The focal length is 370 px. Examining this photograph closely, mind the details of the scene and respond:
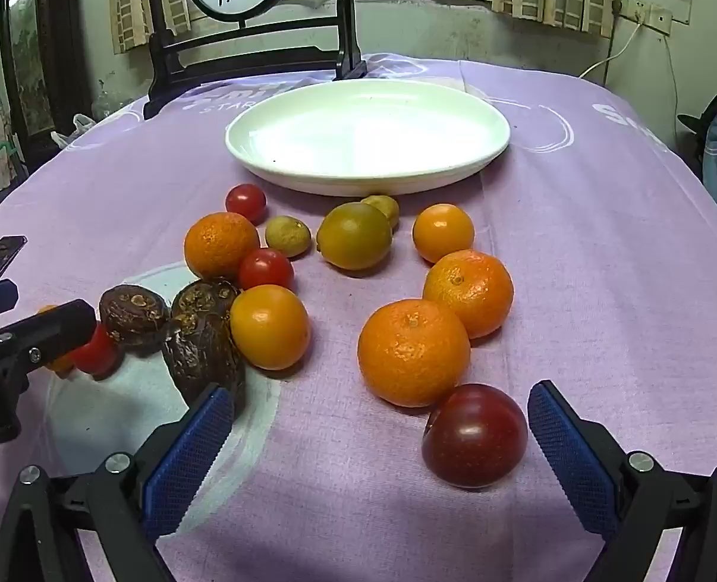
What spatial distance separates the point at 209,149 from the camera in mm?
348

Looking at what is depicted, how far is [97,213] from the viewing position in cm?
28.5

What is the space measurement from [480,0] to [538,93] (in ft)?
2.224

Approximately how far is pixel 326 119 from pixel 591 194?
277 millimetres

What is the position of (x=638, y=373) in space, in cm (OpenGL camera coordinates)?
(13.8, -4.2, -14.0)

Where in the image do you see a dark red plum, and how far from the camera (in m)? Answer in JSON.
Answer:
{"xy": [473, 435], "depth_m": 0.109}

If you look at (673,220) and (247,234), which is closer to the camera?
(247,234)

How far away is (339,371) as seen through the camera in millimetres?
166

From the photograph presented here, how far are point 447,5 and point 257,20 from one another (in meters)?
0.608

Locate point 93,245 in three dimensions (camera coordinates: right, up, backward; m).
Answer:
(-0.226, 0.036, -0.250)

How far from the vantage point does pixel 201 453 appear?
8.5 cm

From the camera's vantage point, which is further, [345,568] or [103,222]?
[103,222]

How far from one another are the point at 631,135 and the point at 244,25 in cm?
57.5

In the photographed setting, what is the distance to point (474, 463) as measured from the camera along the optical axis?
107 millimetres

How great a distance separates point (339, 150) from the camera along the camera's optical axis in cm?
31.0

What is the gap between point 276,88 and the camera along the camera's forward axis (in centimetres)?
47.3

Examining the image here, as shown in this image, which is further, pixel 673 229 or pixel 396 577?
pixel 673 229

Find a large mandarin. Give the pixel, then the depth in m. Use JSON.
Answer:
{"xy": [413, 352], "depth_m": 0.132}

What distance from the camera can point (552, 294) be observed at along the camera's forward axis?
18.3cm

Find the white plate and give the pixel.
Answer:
(261, 161)
